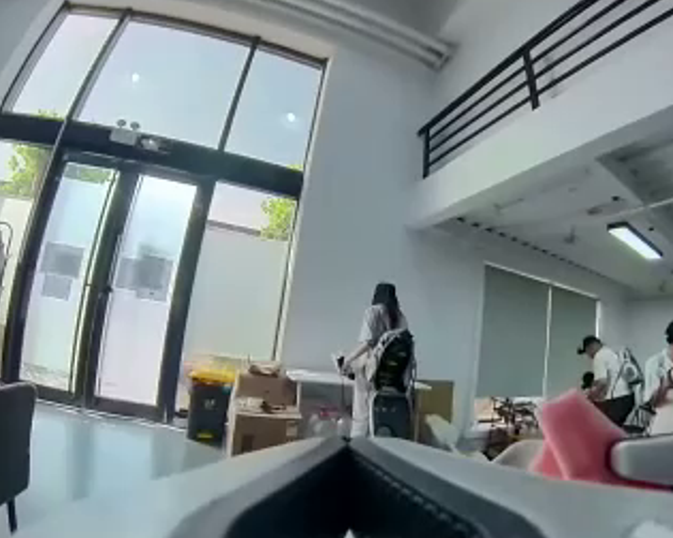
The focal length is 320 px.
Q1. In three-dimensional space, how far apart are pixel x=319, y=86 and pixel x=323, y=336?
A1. 9.2 ft

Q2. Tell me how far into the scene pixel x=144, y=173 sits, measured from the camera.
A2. 9.1 ft

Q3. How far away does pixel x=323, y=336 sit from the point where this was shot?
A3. 9.4 ft

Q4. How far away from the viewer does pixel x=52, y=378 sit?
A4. 7.3 ft

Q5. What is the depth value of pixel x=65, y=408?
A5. 7.1 ft

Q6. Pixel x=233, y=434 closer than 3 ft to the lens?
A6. nope

